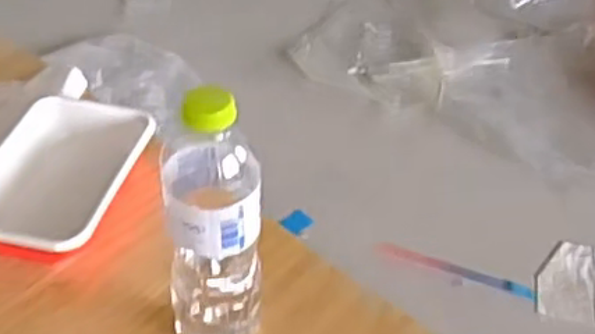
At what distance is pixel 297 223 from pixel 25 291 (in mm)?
752

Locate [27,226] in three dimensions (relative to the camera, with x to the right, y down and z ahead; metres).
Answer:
(-0.226, 0.048, 0.737)

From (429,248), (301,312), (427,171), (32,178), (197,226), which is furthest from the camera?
(427,171)

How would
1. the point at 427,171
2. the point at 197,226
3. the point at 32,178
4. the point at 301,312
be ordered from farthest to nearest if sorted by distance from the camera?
the point at 427,171 > the point at 32,178 > the point at 301,312 > the point at 197,226

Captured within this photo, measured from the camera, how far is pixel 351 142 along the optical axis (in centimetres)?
167.2

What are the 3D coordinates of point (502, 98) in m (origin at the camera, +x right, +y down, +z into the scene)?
(0.462, -0.155, 1.797)

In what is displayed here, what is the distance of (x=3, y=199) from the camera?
741mm

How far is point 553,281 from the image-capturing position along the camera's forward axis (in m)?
1.398

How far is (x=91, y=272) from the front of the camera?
0.715 meters

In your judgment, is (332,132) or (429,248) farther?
(332,132)

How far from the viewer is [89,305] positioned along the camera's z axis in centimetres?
69.9

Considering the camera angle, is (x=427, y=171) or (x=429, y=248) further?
(x=427, y=171)

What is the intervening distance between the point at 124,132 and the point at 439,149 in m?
0.995

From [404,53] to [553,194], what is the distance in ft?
1.590

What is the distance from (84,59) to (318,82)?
0.487 metres

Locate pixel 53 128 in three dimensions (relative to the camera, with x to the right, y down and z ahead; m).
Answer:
(-0.222, -0.037, 0.792)

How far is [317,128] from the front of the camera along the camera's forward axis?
5.568 ft

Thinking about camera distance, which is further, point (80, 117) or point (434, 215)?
point (434, 215)

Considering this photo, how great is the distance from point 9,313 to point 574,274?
100.8 cm

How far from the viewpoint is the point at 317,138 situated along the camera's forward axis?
167.5 cm

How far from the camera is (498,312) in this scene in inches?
53.73

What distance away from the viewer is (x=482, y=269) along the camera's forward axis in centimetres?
142.1

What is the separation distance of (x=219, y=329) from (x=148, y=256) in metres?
0.098
